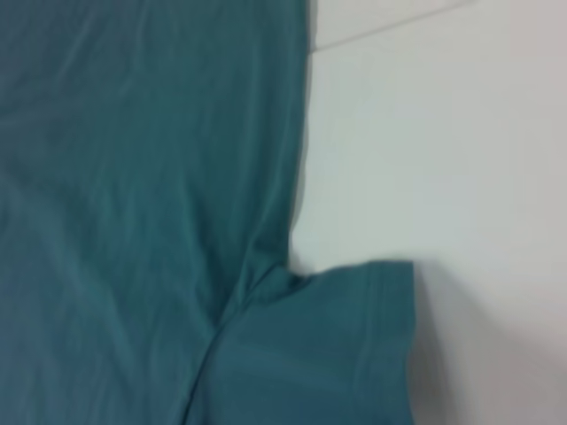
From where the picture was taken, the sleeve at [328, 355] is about 25 cm away.
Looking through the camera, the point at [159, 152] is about 37 cm away.
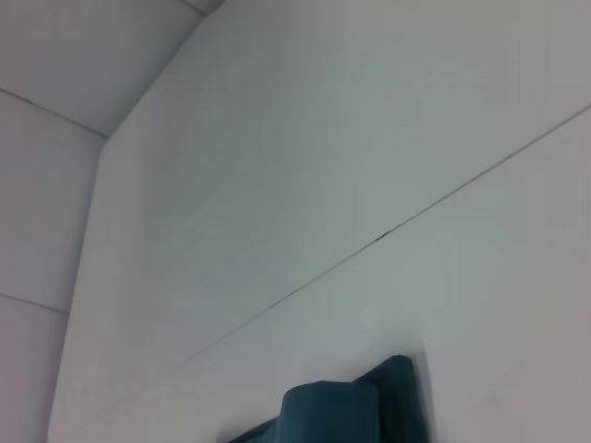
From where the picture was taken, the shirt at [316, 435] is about 38 cm away.
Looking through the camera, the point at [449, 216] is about 44 cm away.
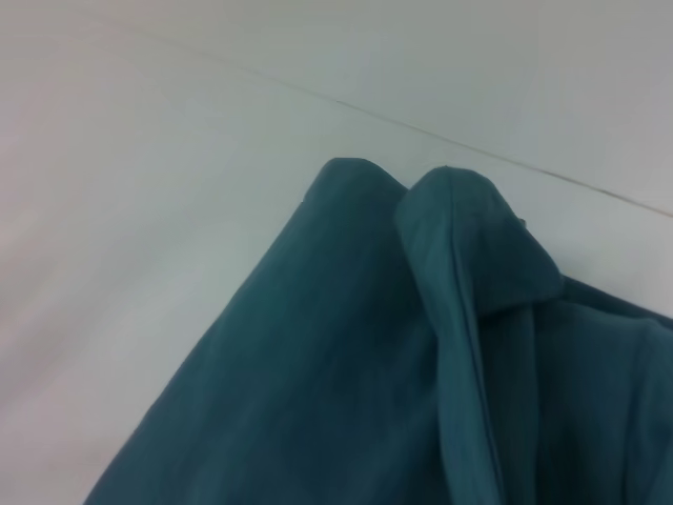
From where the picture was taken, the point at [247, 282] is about 32 cm away.
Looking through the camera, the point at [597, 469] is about 22 cm away.
